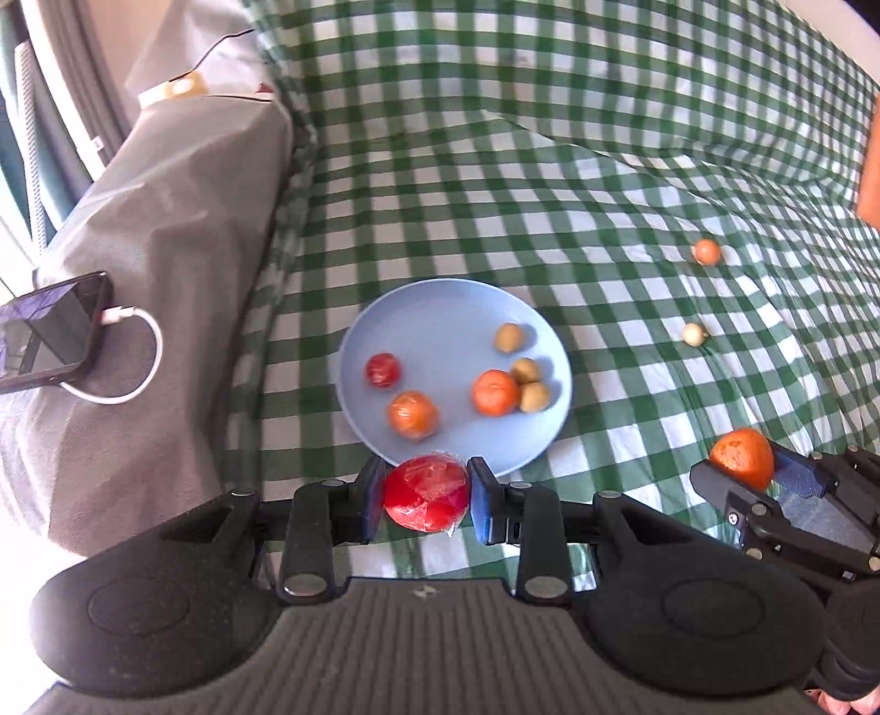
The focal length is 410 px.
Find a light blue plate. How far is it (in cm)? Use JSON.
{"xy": [438, 326], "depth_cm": 37.7}
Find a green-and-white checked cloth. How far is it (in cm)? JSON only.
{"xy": [551, 152], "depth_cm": 52.4}
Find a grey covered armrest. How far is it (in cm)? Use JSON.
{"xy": [175, 219], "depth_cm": 26.8}
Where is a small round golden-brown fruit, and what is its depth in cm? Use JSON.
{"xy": [509, 339], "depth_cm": 35.6}
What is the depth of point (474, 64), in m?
0.484
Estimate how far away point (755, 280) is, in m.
0.441
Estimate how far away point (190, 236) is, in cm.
27.7
